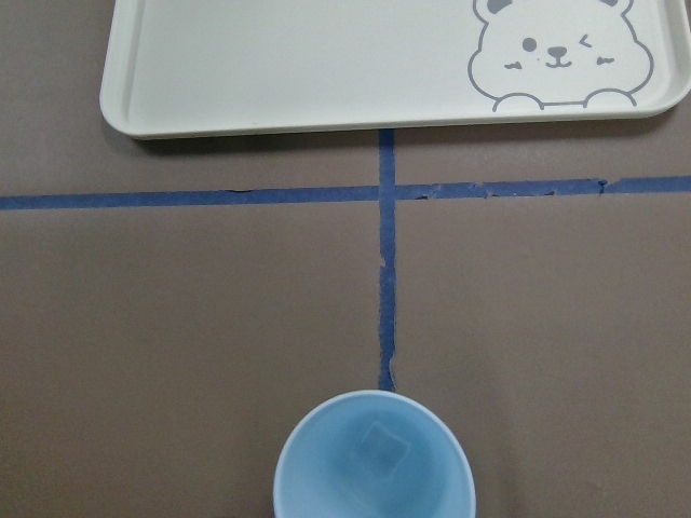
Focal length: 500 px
The depth of the spot at pixel column 586, row 477 is 26 cm.
The spot at pixel column 42, row 232 and the spot at pixel column 570, row 124 are 35 cm apart.
From where the picture was taken, the single ice cube at column 381, row 451 is about 26 cm away.
Of the spot at pixel column 73, row 358 and the spot at pixel column 3, row 68, the one sitting further away is the spot at pixel column 3, row 68.
